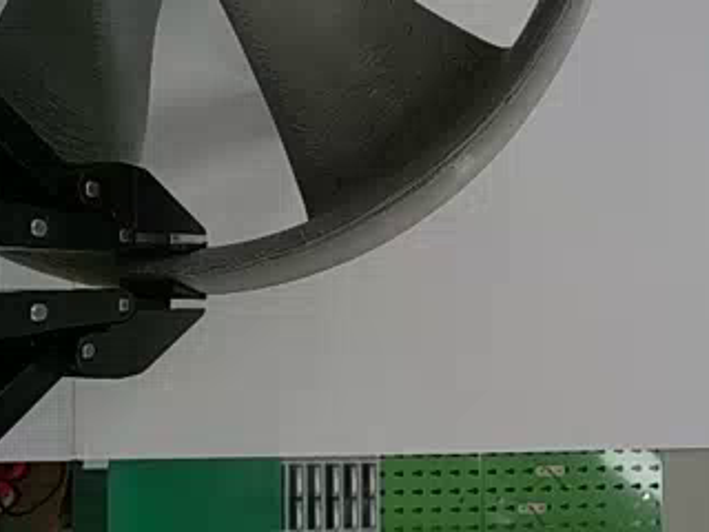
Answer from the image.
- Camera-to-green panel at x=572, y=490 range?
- The camera is separated from the green panel at x=572, y=490 by 1.267 m.
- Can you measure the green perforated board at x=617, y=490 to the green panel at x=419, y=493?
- The green perforated board at x=617, y=490 and the green panel at x=419, y=493 are 0.531 m apart.
